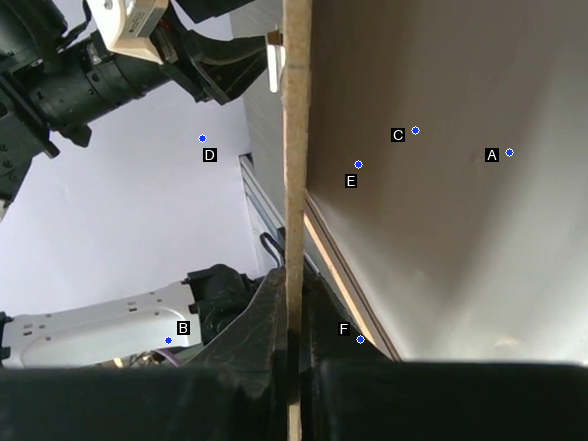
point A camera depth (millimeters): 211
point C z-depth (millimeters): 279
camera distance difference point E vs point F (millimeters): 284
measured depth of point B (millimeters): 533
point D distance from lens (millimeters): 801
